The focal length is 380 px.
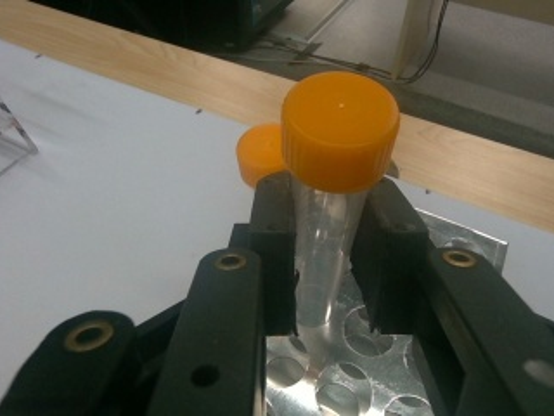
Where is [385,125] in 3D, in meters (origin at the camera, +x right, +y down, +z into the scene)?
(0.017, -0.013, 0.058)

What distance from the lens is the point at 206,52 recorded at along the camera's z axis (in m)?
1.594

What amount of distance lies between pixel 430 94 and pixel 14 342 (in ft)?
4.981

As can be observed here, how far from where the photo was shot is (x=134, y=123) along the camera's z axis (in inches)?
12.73

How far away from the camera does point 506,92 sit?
1.436 metres

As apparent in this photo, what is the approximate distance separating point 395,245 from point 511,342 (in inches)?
1.09

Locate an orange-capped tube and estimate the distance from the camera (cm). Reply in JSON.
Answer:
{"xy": [322, 234], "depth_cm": 8.1}

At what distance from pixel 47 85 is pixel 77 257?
0.206 meters

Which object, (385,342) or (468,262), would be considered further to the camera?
(385,342)

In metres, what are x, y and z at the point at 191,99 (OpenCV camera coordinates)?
(-0.084, -0.107, 0.375)

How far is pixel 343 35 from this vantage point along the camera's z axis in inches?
68.90

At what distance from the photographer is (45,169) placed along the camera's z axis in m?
0.294

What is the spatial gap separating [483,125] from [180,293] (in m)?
1.399

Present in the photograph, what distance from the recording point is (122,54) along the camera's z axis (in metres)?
0.429

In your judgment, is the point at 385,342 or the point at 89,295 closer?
the point at 385,342

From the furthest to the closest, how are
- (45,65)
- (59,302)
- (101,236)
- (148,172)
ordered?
(45,65) → (148,172) → (101,236) → (59,302)

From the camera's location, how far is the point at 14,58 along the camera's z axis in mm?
392

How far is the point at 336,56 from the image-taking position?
1.638m
